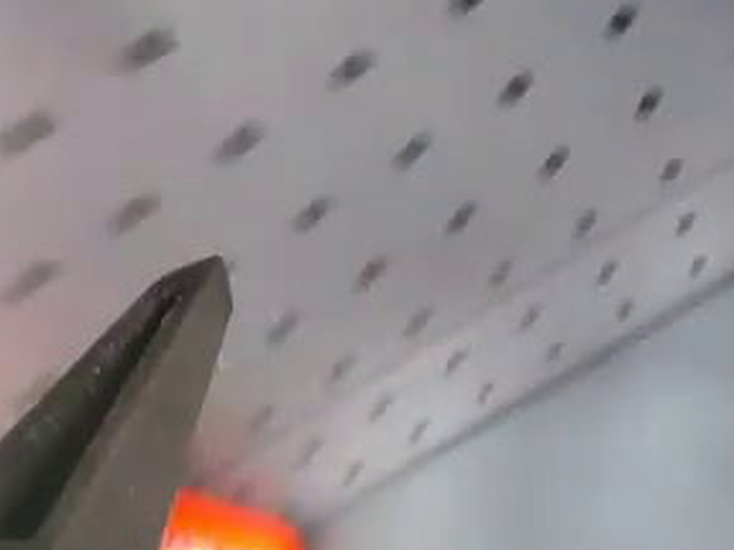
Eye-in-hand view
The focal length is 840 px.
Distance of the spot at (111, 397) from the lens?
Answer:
10.3 centimetres.
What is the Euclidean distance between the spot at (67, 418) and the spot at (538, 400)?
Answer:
18.9 centimetres.
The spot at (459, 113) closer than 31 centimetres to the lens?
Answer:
Yes.
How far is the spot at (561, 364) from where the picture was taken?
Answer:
25.7 centimetres.
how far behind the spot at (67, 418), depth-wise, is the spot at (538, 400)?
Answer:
16.5 centimetres.
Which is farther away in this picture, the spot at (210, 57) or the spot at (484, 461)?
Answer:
The spot at (484, 461).
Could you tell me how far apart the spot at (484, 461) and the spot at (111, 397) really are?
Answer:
17.9 centimetres.
